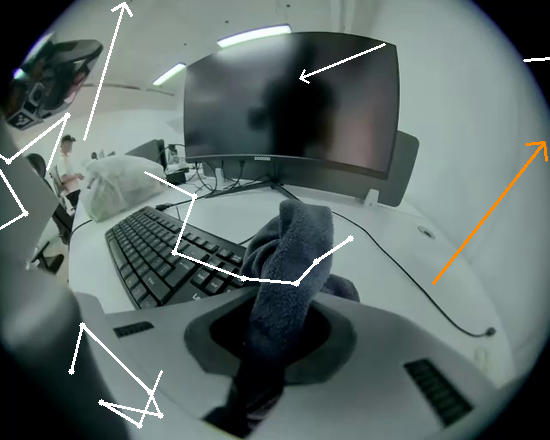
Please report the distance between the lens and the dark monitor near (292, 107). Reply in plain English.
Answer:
21.7 centimetres or so.
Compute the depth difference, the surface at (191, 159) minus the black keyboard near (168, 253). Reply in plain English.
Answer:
23.6 centimetres farther.
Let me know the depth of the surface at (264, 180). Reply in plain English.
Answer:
It's about 44.0 centimetres away.
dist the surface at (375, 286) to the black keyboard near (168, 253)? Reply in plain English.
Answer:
Roughly 26.3 centimetres.
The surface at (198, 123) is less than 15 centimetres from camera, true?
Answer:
No
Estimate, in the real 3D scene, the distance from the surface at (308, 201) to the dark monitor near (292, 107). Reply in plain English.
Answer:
Around 22.2 centimetres, point to point.
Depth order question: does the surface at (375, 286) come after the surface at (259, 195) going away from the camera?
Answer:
No
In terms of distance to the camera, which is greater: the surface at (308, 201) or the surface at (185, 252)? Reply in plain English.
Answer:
The surface at (308, 201) lies farther out.
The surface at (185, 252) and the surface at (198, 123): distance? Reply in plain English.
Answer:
Just about 38.4 centimetres.
